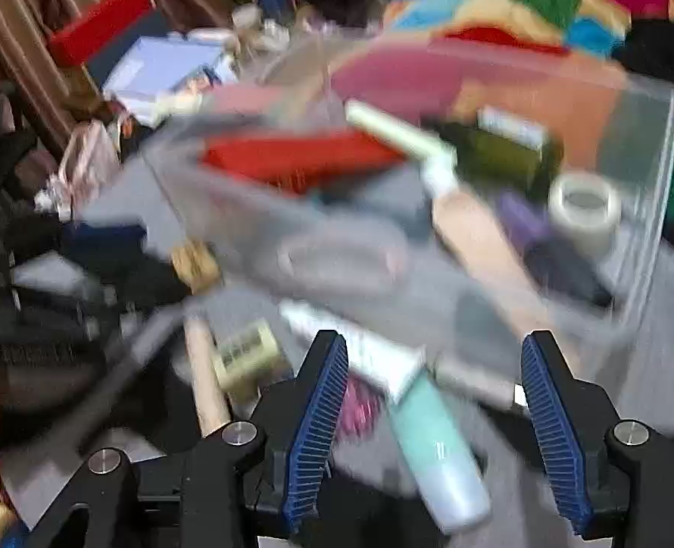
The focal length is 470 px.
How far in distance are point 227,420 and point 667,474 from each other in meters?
0.18

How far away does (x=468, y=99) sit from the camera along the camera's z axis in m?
0.27

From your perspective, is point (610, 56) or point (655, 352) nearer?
point (655, 352)

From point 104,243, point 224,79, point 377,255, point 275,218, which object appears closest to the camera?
point 377,255

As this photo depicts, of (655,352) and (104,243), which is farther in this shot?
(104,243)

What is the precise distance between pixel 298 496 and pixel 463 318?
10.9 cm

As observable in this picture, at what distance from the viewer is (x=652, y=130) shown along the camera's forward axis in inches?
8.03

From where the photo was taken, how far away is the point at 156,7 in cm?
101.3

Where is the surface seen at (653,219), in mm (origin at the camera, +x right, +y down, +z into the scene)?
(114, -18, 141)

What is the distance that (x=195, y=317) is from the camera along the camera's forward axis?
0.26m

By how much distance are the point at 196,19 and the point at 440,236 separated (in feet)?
6.04

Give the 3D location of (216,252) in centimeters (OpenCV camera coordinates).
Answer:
(-7.7, -1.2, 29.1)

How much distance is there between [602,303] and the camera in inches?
7.09

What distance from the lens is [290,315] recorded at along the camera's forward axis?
9.24 inches

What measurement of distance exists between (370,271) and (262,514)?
12.4cm

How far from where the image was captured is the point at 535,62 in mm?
226

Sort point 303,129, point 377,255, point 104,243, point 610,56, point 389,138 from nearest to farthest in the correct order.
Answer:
1. point 377,255
2. point 104,243
3. point 389,138
4. point 303,129
5. point 610,56

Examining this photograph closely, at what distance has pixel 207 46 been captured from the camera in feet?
2.84

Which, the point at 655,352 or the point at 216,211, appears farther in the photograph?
the point at 216,211

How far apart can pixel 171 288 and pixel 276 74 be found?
15.7 centimetres

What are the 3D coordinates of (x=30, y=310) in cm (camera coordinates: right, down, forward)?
(-14.3, 2.0, 18.2)

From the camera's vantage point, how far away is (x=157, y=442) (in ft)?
0.72

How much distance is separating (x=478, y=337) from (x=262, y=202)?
10.4 centimetres
